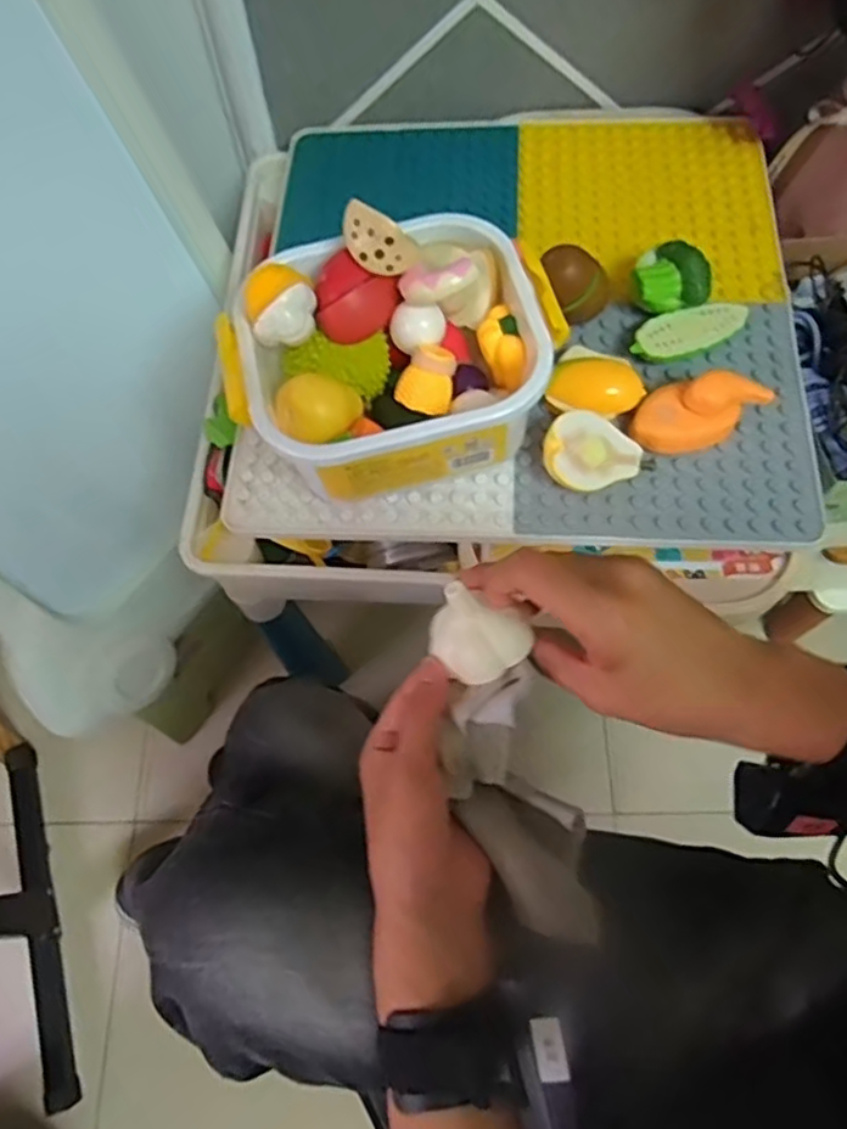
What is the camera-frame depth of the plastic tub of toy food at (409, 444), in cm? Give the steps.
Edges: (246, 396), (546, 324)
Actual size across the view ≈ 21.2 cm
Size in the image = sqrt((546 - 246)^2 + (396 - 324)^2) = 309 px
Focal length ≈ 750 px
Distance = focal length * actual size / size in the image = 750 * 21.2 / 309 = 51.5 cm
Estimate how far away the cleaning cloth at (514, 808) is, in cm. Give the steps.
Edges: (474, 688), (565, 943)
Actual size across the view ≈ 13.4 cm
Size in the image = sqrt((565 - 474)^2 + (943 - 688)^2) = 271 px
Distance = focal length * actual size / size in the image = 750 * 13.4 / 271 = 37.1 cm
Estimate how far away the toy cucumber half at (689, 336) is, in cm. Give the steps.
Edges: (629, 349), (748, 316)
Actual size across the view ≈ 9.4 cm
Size in the image = sqrt((748 - 629)^2 + (349 - 316)^2) = 123 px
Distance = focal length * actual size / size in the image = 750 * 9.4 / 123 = 57.3 cm
